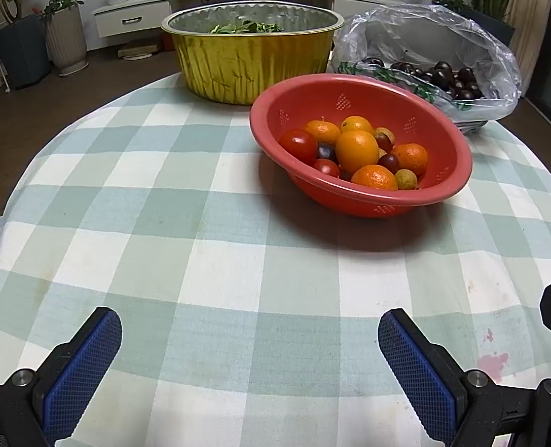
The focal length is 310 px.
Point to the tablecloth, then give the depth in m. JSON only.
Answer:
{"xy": [157, 200], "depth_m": 0.254}

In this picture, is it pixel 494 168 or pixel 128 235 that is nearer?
pixel 128 235

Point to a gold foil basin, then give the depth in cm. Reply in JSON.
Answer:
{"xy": [253, 59], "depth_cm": 30.7}

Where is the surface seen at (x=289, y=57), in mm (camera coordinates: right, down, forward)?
(18, -184, 314)

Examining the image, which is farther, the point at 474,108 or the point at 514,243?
the point at 474,108

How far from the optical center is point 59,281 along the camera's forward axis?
0.194 m

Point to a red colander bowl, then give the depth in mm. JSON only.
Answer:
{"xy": [452, 150], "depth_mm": 242}

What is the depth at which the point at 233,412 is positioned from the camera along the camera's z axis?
15.1 centimetres

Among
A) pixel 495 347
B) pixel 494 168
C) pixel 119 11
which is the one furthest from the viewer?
pixel 119 11

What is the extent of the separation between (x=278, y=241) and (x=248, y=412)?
0.124 metres

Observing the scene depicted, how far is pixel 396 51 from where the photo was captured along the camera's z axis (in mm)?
399

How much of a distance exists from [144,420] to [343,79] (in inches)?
13.67

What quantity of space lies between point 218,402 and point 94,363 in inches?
3.81

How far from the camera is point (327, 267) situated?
219 millimetres

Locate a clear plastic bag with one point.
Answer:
(487, 50)

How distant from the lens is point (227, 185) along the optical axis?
26.9 centimetres

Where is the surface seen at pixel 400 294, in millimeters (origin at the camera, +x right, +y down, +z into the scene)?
(89, 50, 206)

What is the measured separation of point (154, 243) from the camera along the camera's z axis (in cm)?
22.4

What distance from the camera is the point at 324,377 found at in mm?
167

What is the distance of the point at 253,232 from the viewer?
0.776 ft

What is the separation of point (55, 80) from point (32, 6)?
648 millimetres
